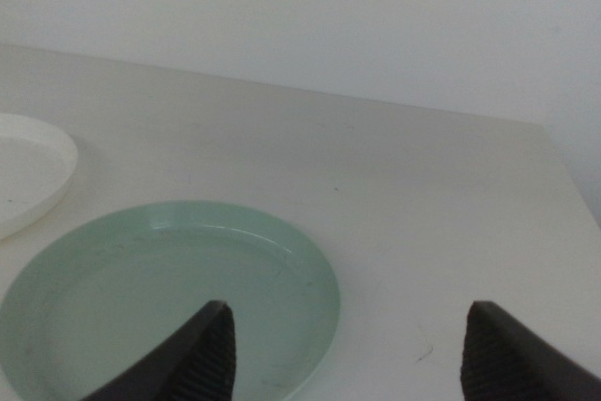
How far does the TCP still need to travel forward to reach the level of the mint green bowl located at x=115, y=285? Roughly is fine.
approximately 18 cm
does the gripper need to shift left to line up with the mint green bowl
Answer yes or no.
yes
